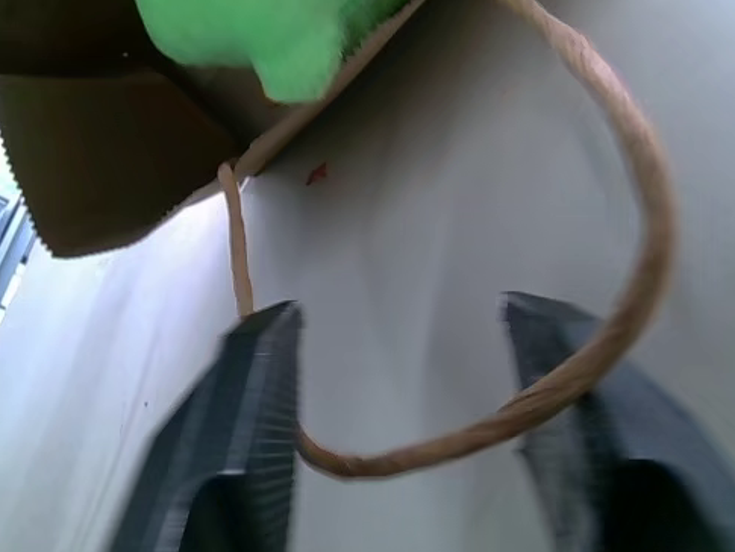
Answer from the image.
From the camera, how far is the spot at pixel (x=58, y=388) in metres? Round it. Return JSON.
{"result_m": 0.38}
I want to know how far the spot at pixel (x=58, y=388) is from the spot at pixel (x=118, y=442). I need it in metres. Round it. Return JSON.
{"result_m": 0.13}
Give me the range from the camera to the spot at pixel (x=91, y=302). I need it in metres. Round it. Return JSON.
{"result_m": 0.41}
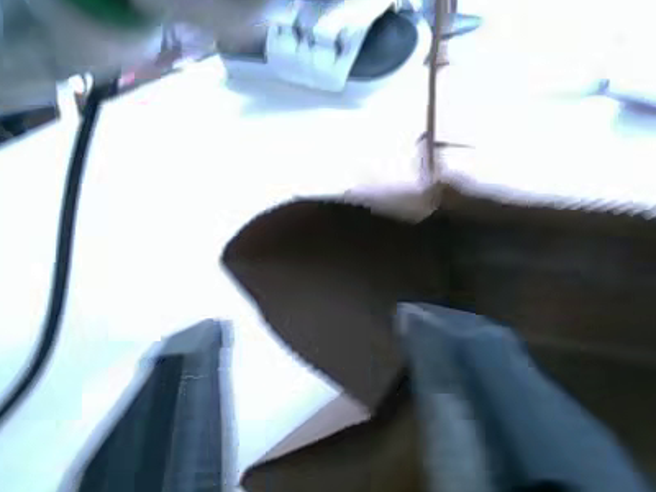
From the camera, how far is the spot at pixel (x=364, y=54) in metres? Round it. Return JSON.
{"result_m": 0.56}
I want to know how far the spot at pixel (x=364, y=54) is from the spot at pixel (x=33, y=17). I need it in metres. Round it. Return JSON.
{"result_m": 0.45}
Give me the range from the camera to the spot at pixel (x=343, y=72). I need it in metres. Round it. Return JSON.
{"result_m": 0.56}
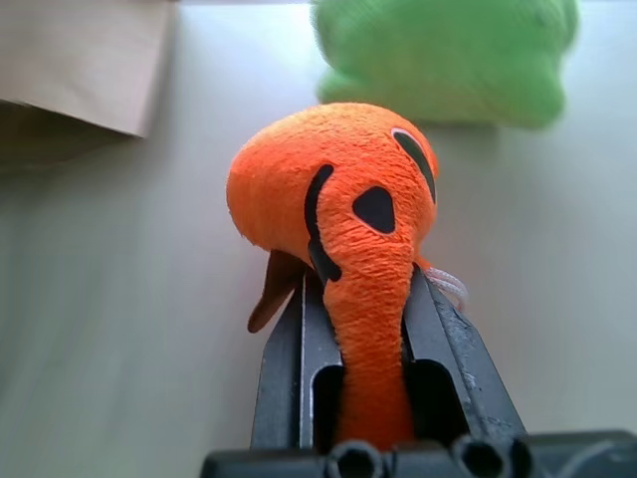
From the camera, how far is the spot at pixel (x=235, y=177) in metres? Round it. Return JSON.
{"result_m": 0.09}
I want to know how far the spot at pixel (x=384, y=285) is from the spot at pixel (x=357, y=46). I need it in metres. Round it. Return JSON.
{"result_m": 0.09}
Give me the range from the camera to the spot at pixel (x=288, y=250). I need it in metres. Round it. Return JSON.
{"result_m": 0.08}
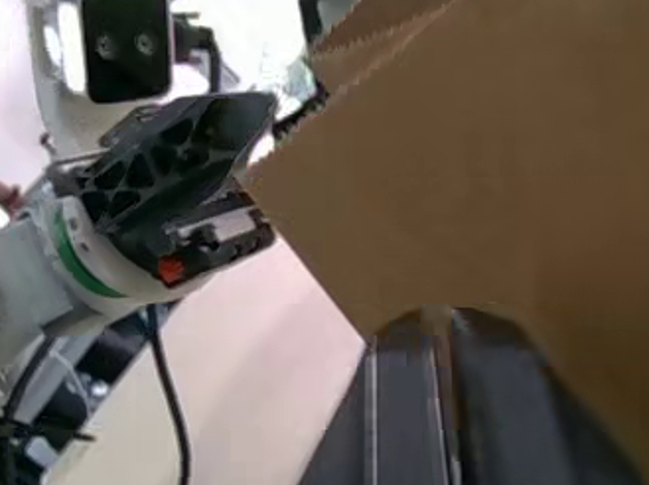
From the camera, how far is the spot at pixel (x=464, y=227) in metres? Round it. Return JSON.
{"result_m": 0.11}
I want to know how far the spot at pixel (x=265, y=174) is from the spot at pixel (x=478, y=36). I need it in metres. Round it. Return JSON.
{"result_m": 0.04}
Give me the range from the camera to the spot at pixel (x=638, y=56). I need it in metres. Round it. Return JSON.
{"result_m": 0.09}
